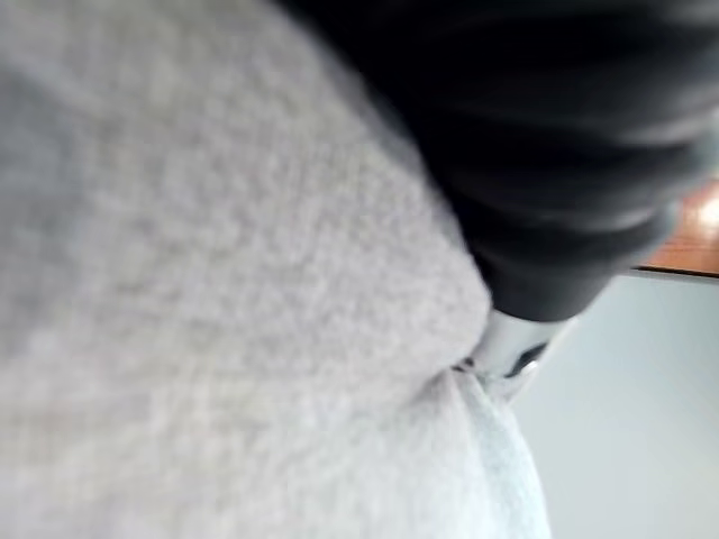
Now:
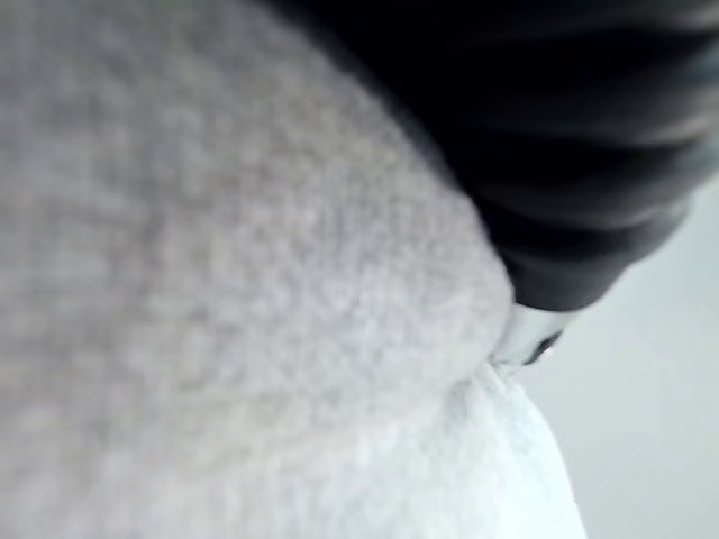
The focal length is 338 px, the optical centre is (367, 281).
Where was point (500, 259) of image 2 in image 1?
moved
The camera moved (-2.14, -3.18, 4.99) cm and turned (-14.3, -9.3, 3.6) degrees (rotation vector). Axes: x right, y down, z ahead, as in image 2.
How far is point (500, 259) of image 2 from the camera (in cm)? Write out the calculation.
Match in image 1: it moved, so can't triangulate
Depth ≈ 6.6 cm
